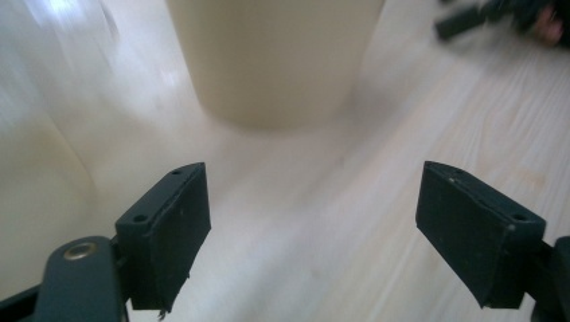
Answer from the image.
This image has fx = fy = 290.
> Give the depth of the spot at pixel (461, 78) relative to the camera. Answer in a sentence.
It's about 26.5 cm away.
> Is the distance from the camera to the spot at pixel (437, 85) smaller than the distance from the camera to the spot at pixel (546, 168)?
Nope.
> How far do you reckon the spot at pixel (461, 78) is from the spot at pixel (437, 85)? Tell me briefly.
Just about 2.8 cm.
